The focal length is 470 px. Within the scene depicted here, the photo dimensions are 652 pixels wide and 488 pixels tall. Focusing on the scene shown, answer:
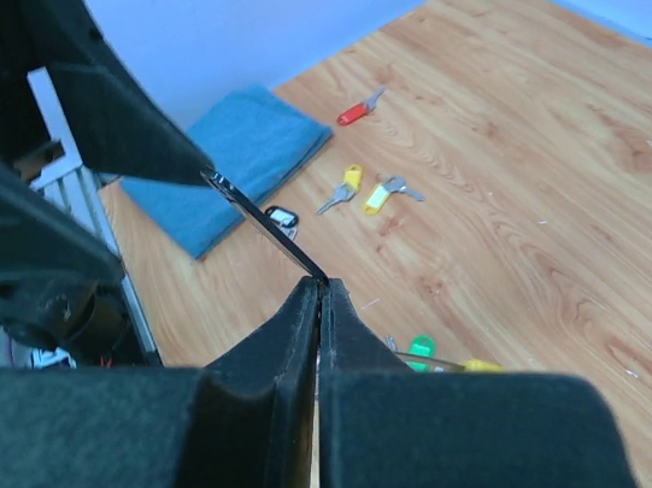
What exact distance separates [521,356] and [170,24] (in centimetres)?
58.8

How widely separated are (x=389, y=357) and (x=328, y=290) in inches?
1.87

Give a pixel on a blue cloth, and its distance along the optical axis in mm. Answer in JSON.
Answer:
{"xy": [231, 164], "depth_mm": 616}

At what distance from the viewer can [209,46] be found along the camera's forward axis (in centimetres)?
66.8

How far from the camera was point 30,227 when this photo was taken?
0.162m

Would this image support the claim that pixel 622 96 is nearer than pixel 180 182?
No

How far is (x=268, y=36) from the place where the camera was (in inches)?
27.74

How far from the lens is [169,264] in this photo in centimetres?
57.1

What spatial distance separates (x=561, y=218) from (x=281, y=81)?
492mm

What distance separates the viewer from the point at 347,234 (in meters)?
0.533

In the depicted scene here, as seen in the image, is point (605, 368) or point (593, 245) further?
point (593, 245)

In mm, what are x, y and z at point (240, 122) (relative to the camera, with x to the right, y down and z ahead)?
(-120, -171, 657)

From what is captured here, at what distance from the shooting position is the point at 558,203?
0.491 metres

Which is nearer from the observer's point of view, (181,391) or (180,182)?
(181,391)

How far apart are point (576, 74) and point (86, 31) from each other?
58.8 centimetres

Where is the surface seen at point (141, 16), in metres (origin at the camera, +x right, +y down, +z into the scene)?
(-0.238, -0.294, 0.599)

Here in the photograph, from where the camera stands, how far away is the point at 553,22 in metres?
0.649

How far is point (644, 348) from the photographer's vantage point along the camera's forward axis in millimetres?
395
